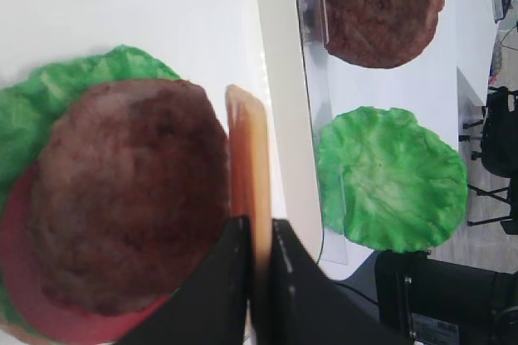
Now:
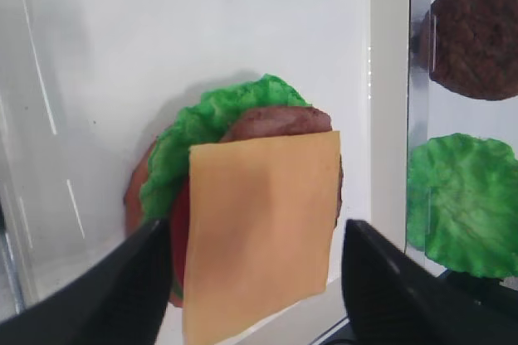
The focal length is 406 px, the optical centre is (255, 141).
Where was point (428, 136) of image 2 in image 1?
[334, 114]
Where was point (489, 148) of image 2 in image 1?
[393, 118]
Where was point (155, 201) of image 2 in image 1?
out of view
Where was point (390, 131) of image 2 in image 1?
[292, 110]
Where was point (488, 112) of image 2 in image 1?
[393, 88]
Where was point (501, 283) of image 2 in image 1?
[428, 255]
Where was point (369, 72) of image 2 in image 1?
[262, 52]
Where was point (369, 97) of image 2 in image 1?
[266, 75]
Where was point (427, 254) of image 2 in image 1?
[348, 236]
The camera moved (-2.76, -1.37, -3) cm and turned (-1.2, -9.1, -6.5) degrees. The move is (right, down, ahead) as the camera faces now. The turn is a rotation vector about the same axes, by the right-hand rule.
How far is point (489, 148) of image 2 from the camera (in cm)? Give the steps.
Match in image 1: (393, 118)
Lens distortion: small
Without the rotation = (393, 118) rotated by (1.2, 9.1, 6.5) degrees = (472, 128)
Parallax in y = 128 - 148 = -20 px
Pixels from centre = 128 - 141 = -13 px
Depth = (focal length * move down - pixels from centre * move ahead) / parallax = (406 * (-1.37) - (-13) * (-3)) / (-20) = (-556.22 - 39) / (-20) = -595.22 / (-20) = 29.8 cm
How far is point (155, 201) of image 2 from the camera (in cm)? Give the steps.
Match in image 1: out of view, so can't triangulate
Depth by eye: about 17.0 cm
